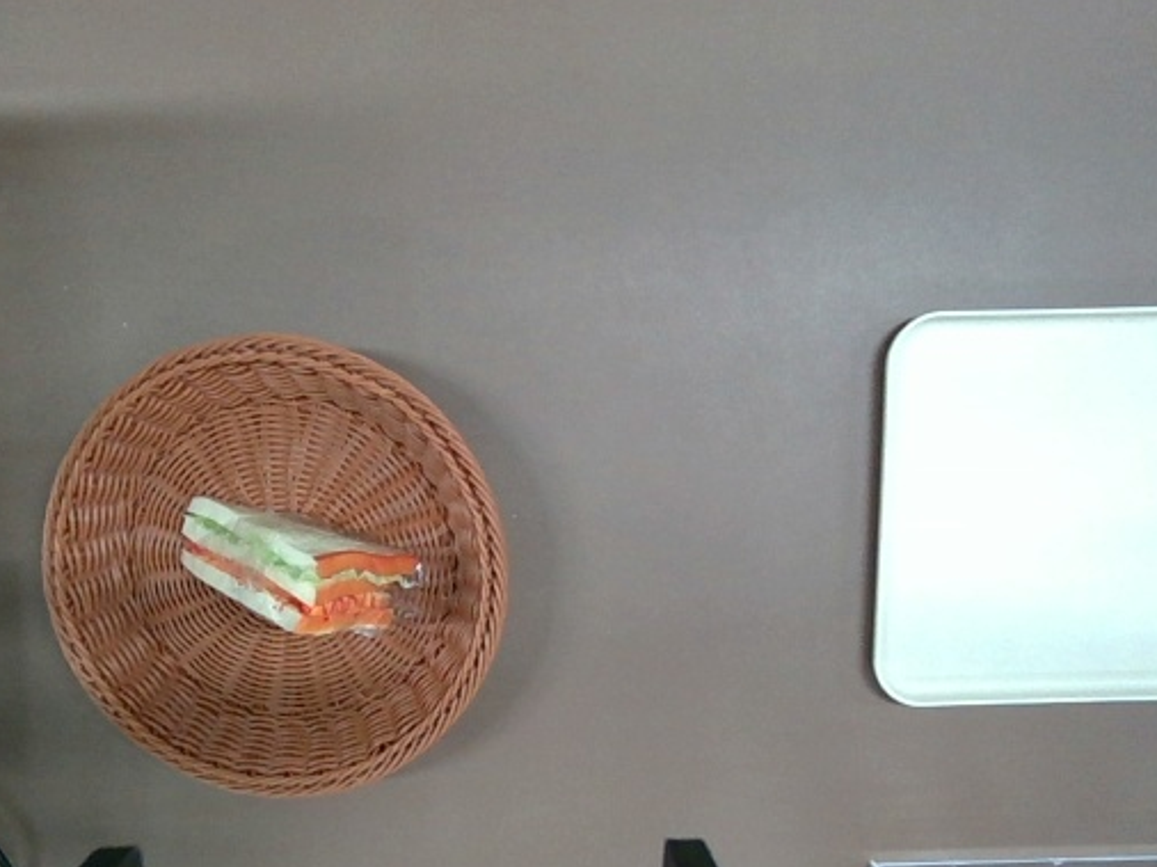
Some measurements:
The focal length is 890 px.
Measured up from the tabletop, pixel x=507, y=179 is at 0in.
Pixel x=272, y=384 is 1in above the tabletop.
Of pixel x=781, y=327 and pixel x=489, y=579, pixel x=781, y=327 is lower.
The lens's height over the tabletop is 24in.
